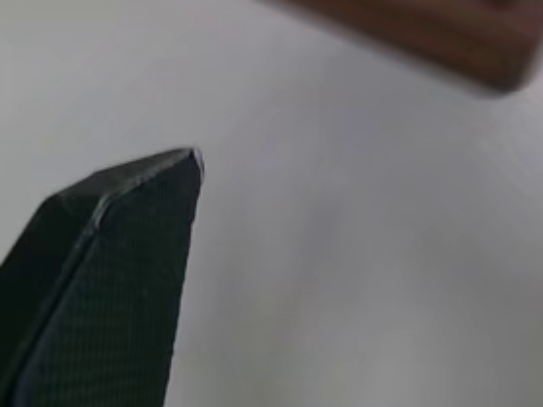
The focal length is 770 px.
The estimated depth of the surface at (526, 242) from the camera is 0.15 m.
The range from the camera to the surface at (401, 248) is 0.15 m.
The surface at (534, 320) has a depth from the camera of 0.14 m.
The surface at (106, 219) sits 0.08 m from the camera.
The z-distance from the camera to the surface at (450, 224) is 0.15 m.
The distance separating the surface at (526, 242) and the surface at (361, 162) is roughly 0.04 m.
